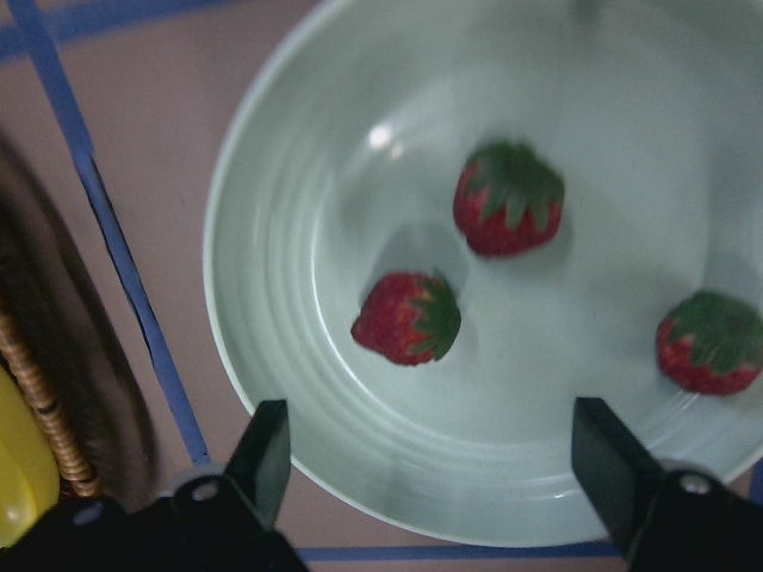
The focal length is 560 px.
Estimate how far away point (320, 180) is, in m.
0.176
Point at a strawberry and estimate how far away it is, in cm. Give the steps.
Pixel: (409, 321)
Endpoints: (369, 294), (454, 338)
Span in pixels = sqrt((454 - 369)^2 + (338 - 294)^2) = 96 px
Real span ≈ 3.2 cm
Distance from the camera = focal length * real span / span in pixels = 560 * 3.2 / 96 = 18.7 cm
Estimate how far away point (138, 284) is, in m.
0.214
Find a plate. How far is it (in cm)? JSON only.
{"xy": [637, 95], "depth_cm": 15.5}
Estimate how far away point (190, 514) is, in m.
0.096
